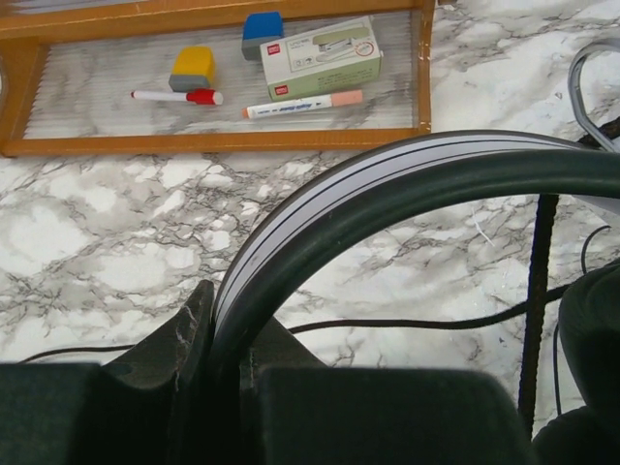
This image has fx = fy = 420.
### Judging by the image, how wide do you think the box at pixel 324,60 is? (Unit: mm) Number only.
62

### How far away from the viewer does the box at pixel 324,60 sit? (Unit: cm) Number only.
40.5

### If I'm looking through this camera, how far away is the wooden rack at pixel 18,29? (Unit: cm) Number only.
36.0

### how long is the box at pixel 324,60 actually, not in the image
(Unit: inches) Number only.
4.3

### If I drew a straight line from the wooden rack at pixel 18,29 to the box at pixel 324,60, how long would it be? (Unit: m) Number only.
0.276

